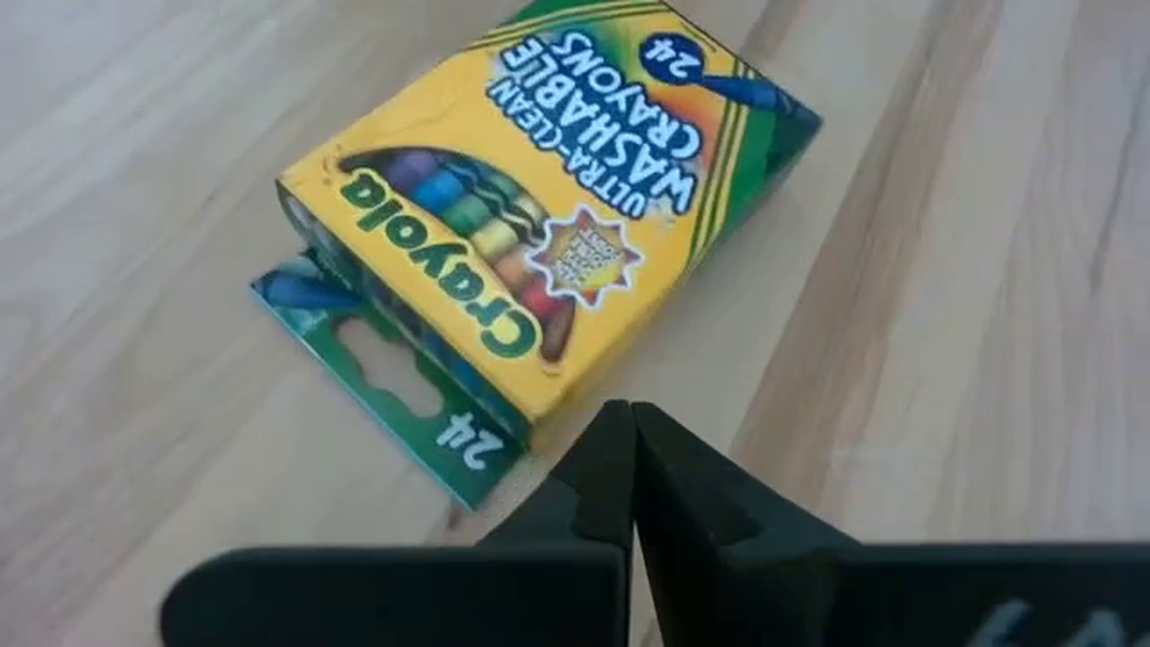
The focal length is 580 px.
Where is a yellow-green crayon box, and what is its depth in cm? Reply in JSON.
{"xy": [516, 203], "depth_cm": 13.0}
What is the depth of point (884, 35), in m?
0.189
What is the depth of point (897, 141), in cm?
17.3
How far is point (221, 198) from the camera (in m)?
0.146
